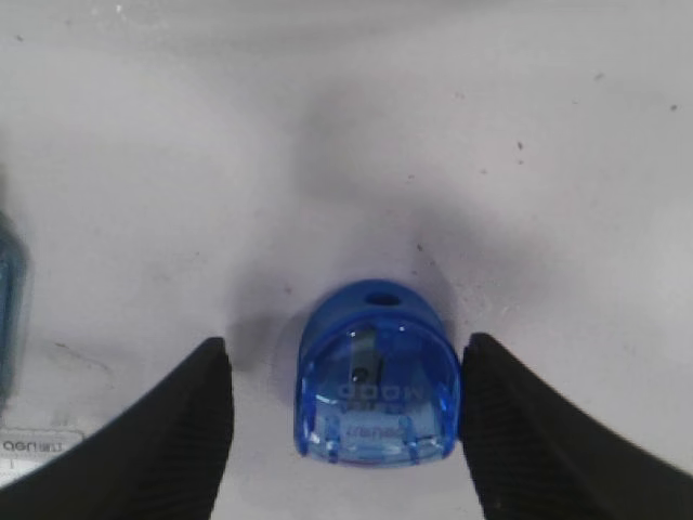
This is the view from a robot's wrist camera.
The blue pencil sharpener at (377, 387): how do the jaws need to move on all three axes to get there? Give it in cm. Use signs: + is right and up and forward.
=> (0.7, -0.2, -1.0)
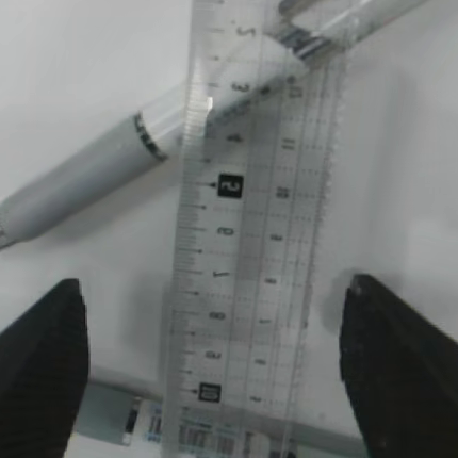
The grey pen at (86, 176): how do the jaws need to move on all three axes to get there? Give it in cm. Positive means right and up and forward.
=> (-2.6, 2.8, 0.3)
